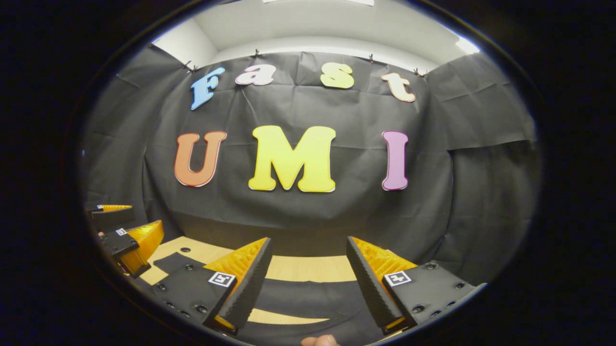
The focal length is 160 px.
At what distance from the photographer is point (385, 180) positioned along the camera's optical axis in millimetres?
604

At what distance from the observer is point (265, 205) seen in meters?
0.570

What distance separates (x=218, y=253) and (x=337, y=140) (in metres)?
0.770

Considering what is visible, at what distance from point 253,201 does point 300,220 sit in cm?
20.0

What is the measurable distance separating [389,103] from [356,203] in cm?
62.8

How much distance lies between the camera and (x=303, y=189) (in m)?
0.575

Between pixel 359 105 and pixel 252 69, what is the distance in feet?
2.152

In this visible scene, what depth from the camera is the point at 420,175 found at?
2.058 ft

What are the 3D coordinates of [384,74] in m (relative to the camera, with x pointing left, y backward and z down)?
(-0.486, -0.686, -0.752)

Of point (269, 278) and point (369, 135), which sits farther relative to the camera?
point (369, 135)

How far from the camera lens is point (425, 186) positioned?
24.57 inches

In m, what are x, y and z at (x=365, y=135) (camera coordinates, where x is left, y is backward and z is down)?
(-0.249, -0.623, -0.205)

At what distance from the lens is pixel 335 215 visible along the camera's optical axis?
1.896 ft

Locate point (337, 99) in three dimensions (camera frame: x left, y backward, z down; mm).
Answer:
(-140, -653, -426)

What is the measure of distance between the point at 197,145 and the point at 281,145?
0.413 m

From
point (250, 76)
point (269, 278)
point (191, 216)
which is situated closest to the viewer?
point (269, 278)

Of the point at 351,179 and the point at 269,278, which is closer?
the point at 269,278

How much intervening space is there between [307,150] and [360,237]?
1.597 feet

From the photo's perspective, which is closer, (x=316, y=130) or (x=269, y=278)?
(x=269, y=278)

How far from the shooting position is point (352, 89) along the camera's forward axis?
673 millimetres

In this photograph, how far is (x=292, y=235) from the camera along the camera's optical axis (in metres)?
0.583

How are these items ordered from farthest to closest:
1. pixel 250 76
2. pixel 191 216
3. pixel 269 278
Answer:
pixel 250 76
pixel 191 216
pixel 269 278

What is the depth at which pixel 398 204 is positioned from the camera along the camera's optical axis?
2.050ft
